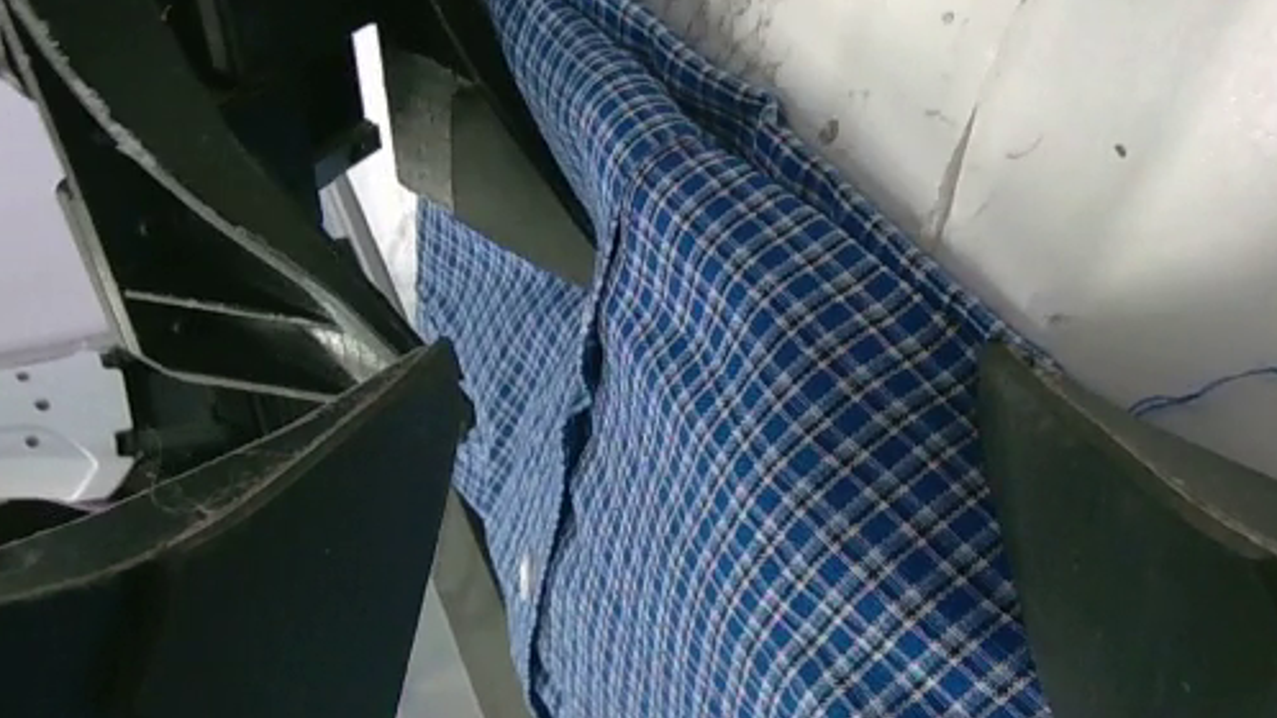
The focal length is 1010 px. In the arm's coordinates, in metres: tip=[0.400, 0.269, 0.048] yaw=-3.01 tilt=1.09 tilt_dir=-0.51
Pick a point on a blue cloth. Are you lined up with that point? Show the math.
Blue cloth: at (721, 462)
Going straight down, the gripper lands at: (813, 346)
Error right in the image: about -0.013 m
Error up in the image: about -0.024 m
Image right, in the arm's axes = (cos(yaw), sin(yaw)) = (cos(-3.01), sin(-3.01)) = (-0.991, -0.131)
Image up, in the arm's axes = (-sin(yaw), cos(yaw)) = (0.131, -0.991)
Move = error right * image right + error up * image up = -0.013 * (-0.991, -0.131) + (-0.024) * (0.131, -0.991) = (0.010, 0.025) m
Target = tip + move = (0.400, 0.269) + (0.010, 0.025) = (0.410, 0.294) m
Length of the move = sqrt(0.010^2 + 0.025^2) = 0.027 m
Lined up (within 0.02 m)? 0.027 >= 0.02, so no
